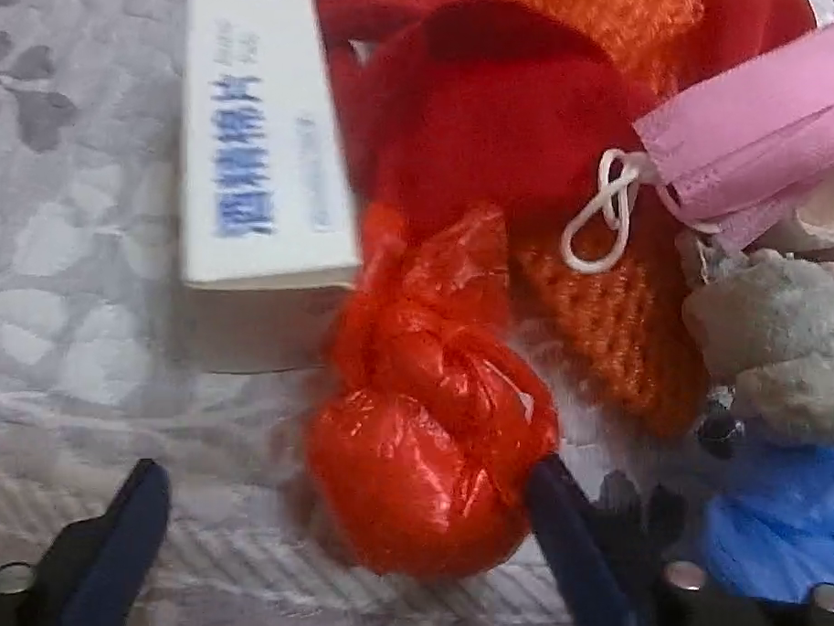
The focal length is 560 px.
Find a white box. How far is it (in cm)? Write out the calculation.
Position in the image: (258, 130)
Edge pixels: (181, 160), (342, 159)
Apparent size = sqrt((342 - 181)^2 + (160 - 159)^2) = 161 px
Real size: about 3.1 cm
Distance from the camera = focal length * real size / apparent size = 560 * 3.1 / 161 = 10.8 cm
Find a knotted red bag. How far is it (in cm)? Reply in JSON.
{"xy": [422, 431], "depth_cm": 10.9}
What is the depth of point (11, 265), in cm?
14.9
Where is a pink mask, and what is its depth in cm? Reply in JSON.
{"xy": [769, 121], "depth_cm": 9.7}
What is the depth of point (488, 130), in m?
0.134
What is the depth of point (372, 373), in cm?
11.6
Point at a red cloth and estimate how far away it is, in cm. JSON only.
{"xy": [486, 121], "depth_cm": 13.4}
